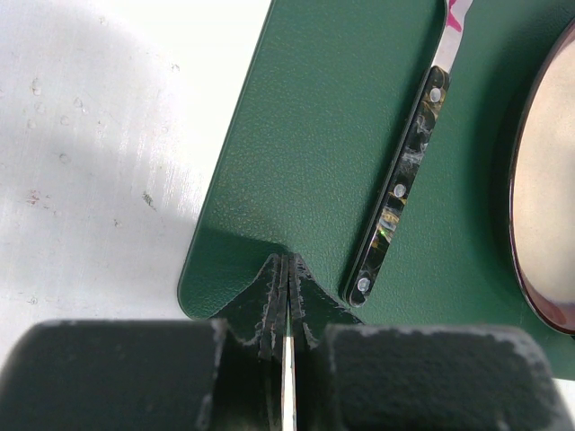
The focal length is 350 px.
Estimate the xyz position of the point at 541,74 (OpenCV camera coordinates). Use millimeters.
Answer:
(121, -69, 167)

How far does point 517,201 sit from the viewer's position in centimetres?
19.5

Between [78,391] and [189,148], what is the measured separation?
0.361 ft

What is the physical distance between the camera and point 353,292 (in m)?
0.160

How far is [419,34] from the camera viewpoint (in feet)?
0.536

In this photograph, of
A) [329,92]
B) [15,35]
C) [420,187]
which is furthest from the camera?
[420,187]

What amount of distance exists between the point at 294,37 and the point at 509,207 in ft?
0.435

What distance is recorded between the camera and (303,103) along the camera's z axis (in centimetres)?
14.5

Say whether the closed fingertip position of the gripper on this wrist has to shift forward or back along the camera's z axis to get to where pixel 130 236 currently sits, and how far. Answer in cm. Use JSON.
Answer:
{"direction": "back", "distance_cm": 2.3}

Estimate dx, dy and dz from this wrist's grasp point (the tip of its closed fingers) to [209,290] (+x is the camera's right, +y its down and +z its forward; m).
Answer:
(-0.031, 0.010, -0.009)

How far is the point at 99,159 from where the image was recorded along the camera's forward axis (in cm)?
11.9

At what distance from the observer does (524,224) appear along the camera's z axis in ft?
0.660

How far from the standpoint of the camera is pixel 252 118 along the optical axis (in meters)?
0.138

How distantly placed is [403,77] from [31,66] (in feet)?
0.478

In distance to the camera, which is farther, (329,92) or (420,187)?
(420,187)

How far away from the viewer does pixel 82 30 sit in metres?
0.111

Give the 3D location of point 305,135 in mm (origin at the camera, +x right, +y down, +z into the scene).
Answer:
(8, -35, 148)

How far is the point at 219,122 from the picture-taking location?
0.133 meters

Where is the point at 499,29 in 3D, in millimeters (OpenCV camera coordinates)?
(112, -100, 183)

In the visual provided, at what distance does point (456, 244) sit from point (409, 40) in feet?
0.355

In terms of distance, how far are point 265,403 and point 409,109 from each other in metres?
0.149

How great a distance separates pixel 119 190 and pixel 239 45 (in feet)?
0.228

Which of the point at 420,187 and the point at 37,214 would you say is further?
the point at 420,187

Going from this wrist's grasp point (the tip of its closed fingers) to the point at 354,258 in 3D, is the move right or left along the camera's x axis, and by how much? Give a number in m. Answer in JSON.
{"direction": "right", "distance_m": 0.031}

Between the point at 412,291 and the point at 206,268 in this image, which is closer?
the point at 206,268

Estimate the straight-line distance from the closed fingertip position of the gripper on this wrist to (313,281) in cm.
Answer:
4.2

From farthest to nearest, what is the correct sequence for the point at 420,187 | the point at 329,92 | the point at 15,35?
the point at 420,187, the point at 329,92, the point at 15,35
